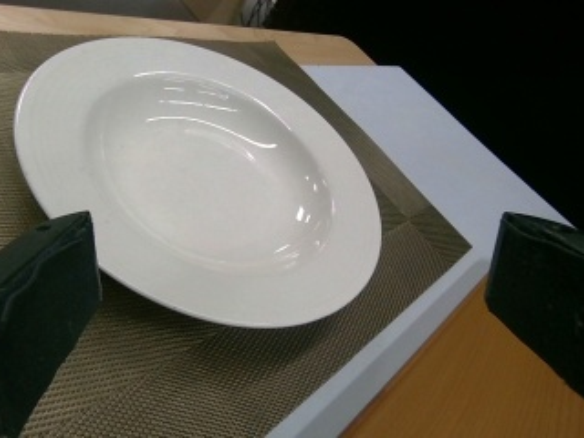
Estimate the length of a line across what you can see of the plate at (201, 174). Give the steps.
Actual size ≈ 20.2 cm
Edge pixels: (20, 92), (373, 269)
Apparent size = sqrt((373 - 20)^2 + (269 - 92)^2) = 395 px
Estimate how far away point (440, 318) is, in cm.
27.5
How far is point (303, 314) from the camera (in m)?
0.182
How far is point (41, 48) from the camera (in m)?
0.274
